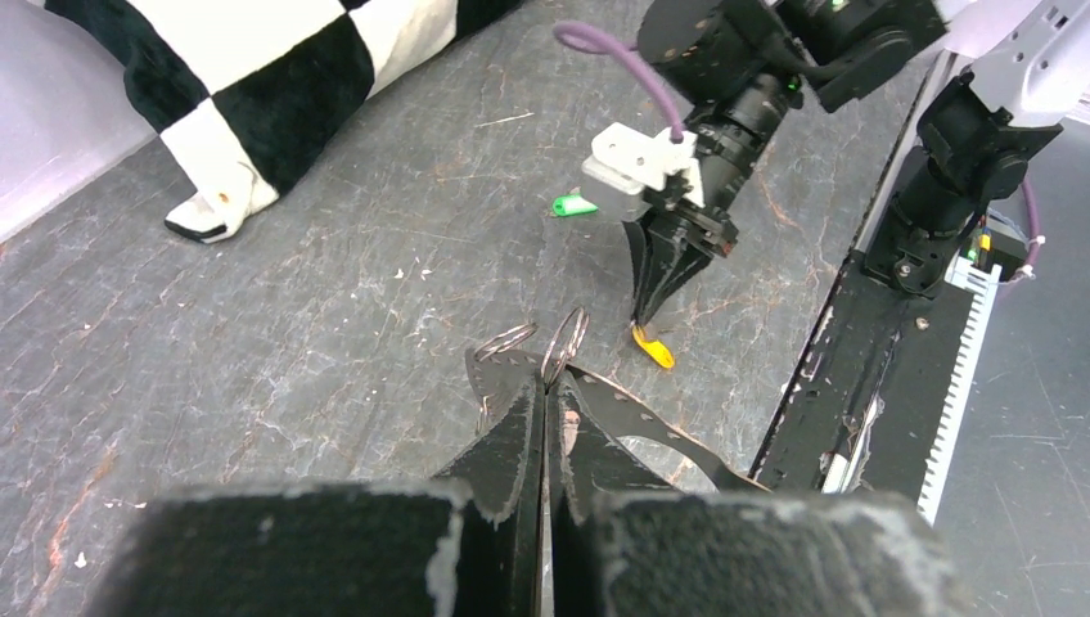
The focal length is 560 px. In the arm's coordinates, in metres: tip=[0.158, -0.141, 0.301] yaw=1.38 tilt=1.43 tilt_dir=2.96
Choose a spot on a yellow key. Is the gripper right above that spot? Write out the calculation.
Yellow key: at (652, 347)
Where the gripper would land: (554, 546)
Gap right in the image ≈ 0.084 m
Gap up in the image ≈ 0.155 m
Image right, in the arm's axes = (cos(yaw), sin(yaw)) = (cos(1.38), sin(1.38)) = (0.190, 0.982)
Image up, in the arm's axes = (-sin(yaw), cos(yaw)) = (-0.982, 0.190)
Move = gap right × image right + gap up × image up = 0.084 × (0.190, 0.982) + 0.155 × (-0.982, 0.190) = (-0.136, 0.112) m
New position = tip + move = (0.158, -0.141) + (-0.136, 0.112) = (0.022, -0.029) m
Distance to move = √((-0.136)² + 0.112²) = 0.176 m
Lined up (within 0.02 m)? 0.176 ≥ 0.02, so no
